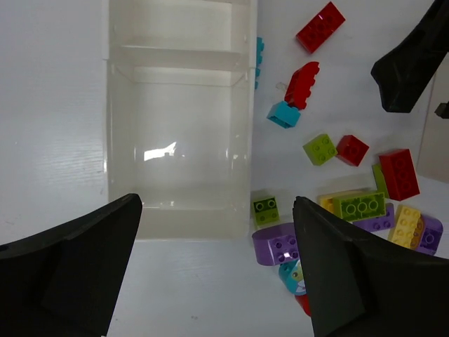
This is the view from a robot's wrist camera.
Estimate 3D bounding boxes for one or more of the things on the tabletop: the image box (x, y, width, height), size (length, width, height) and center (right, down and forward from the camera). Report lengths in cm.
blue toy block: [267, 101, 33, 27], [3.3, 2.4, 3.1], [7.5, -6.9, 36.0] cm

